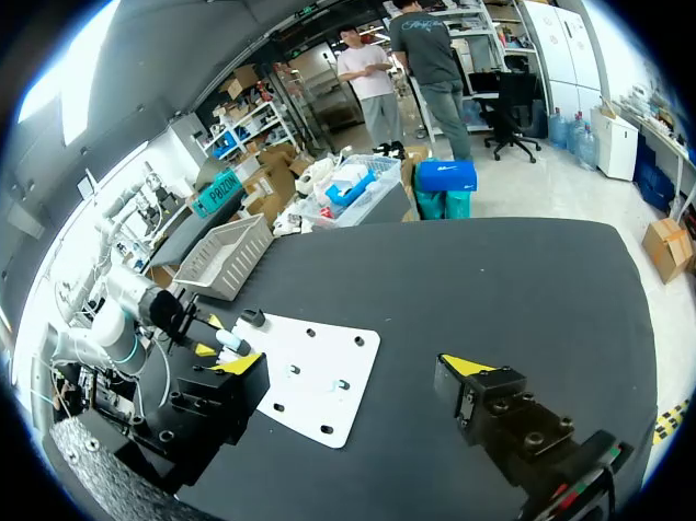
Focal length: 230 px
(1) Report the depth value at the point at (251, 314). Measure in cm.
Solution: 37.6
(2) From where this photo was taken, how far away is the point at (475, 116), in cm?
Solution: 210.7
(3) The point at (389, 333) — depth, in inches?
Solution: 11.3
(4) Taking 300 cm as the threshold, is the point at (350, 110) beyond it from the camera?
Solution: yes
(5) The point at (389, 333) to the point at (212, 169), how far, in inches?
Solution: 163.5
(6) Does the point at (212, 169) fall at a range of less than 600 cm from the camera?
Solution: yes
